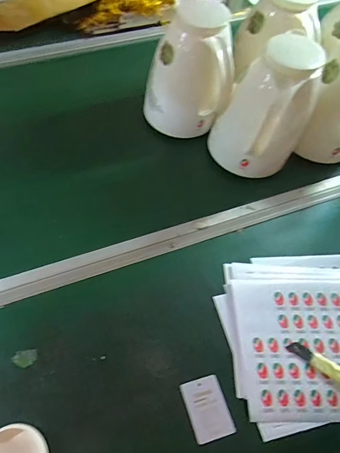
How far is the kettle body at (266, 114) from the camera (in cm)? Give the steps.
Edge pixels: (307, 37), (232, 173)
Physical size ≈ 26.1 cm
Apparent size = √((307 - 232)² + (173 - 37)²) = 155 px
Focal length ≈ 340 px
Distance from the camera = focal length × physical size / apparent size = 340 × 26.1 / 155 = 57.3 cm
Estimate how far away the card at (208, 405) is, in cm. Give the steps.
Edge pixels: (196, 379), (217, 440)
Physical size ≈ 8.3 cm
Apparent size = √((217 - 196)² + (440 - 379)²) = 65 px
Distance from the camera = focal length × physical size / apparent size = 340 × 8.3 / 65 = 43.4 cm
